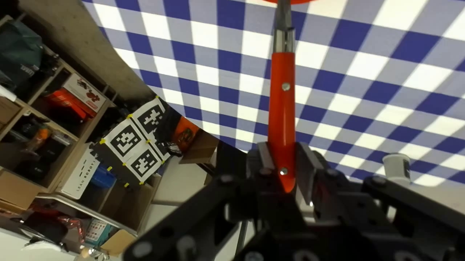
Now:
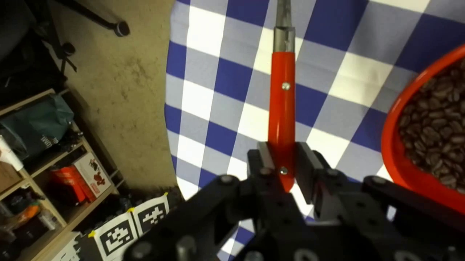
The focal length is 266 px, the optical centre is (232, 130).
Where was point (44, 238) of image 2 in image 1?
[64, 153]
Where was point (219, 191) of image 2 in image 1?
on the gripper
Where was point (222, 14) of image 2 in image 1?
out of view
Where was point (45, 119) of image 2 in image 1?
[15, 46]
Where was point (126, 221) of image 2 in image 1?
[129, 126]
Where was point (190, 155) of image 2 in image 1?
[113, 24]
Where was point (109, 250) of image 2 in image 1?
[123, 151]
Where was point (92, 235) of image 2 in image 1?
[103, 142]
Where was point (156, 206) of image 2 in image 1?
[152, 109]
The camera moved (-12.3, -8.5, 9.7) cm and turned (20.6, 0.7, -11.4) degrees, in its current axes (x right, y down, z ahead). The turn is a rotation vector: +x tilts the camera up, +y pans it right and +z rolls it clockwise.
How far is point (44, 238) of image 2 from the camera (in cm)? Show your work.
Same point in image 1: (64, 153)
Lens distortion: small
With the camera's turn undone = (64, 153) rotated by (-20.6, -0.7, 11.4) degrees = (35, 218)
Disparity in y = 218 - 238 = -20 px
Pixels from centre = 218 - 130 = 88 px
Depth = (focal length * move down - pixels from centre * move ahead) / disparity = (266 * (-8.5) - 88 * 9.7) / (-20) = (-2261 - 853.6) / (-20) = -3114.6 / (-20) = 155.7 cm
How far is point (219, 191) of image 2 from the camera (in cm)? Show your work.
Same point in image 1: it moves with the camera, so can't triangulate
Depth ≈ 11.1 cm
